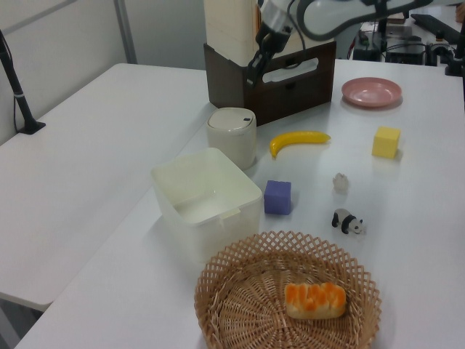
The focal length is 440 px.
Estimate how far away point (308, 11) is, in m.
0.863
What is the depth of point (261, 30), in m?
1.025
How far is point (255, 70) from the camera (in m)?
1.053
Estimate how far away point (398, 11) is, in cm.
82.9
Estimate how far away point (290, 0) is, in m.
0.951
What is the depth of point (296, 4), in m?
0.957
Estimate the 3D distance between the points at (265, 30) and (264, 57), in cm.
6.5
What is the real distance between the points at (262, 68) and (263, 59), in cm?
3.8
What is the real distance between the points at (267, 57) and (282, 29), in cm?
9.2
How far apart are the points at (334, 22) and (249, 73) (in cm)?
28.4
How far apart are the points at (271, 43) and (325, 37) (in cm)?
16.9
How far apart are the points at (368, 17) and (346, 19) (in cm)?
4.0
